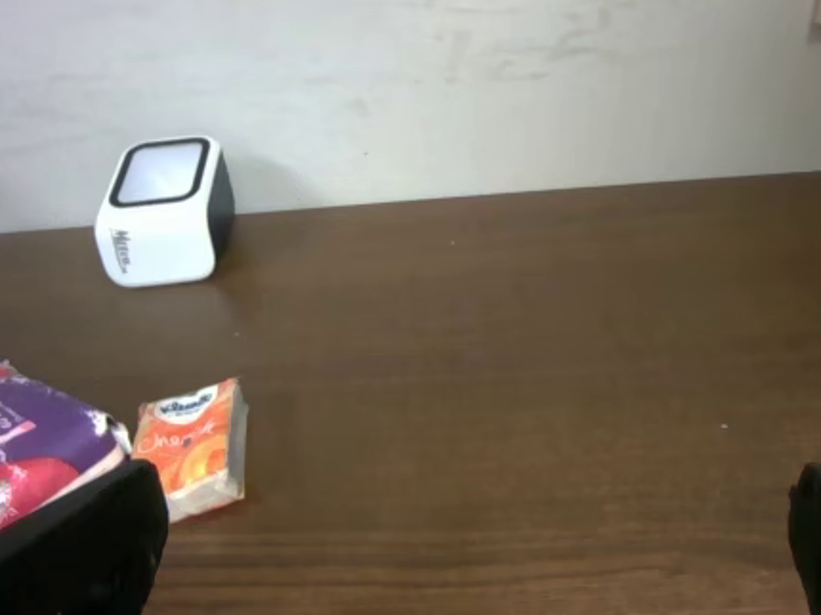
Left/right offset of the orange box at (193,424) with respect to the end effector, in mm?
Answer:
From here, 147 millimeters to the left.
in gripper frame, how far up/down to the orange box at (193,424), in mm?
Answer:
Move 139 millimeters down.
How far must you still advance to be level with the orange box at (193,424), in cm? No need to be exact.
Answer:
Roughly 19 centimeters.
